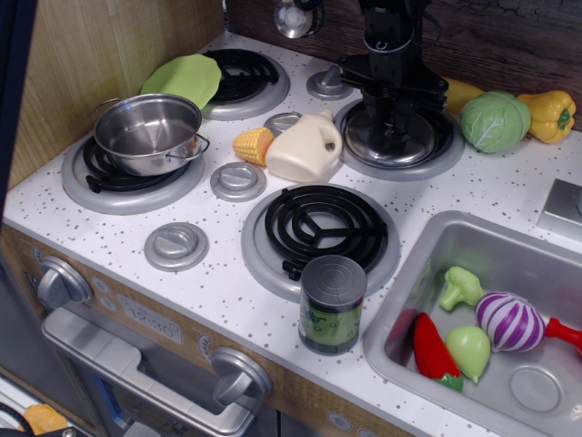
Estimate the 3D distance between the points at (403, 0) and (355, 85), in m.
0.115
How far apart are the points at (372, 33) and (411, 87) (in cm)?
6.2
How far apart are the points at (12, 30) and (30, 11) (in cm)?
0.8
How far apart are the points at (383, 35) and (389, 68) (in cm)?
3.5
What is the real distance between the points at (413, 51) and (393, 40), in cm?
4.2
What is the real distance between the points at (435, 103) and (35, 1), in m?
0.381
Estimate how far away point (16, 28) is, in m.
0.163
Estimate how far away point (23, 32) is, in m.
0.165
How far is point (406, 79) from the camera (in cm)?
48.1
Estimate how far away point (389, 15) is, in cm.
42.1
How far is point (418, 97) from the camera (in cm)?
49.1
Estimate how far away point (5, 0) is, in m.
0.156
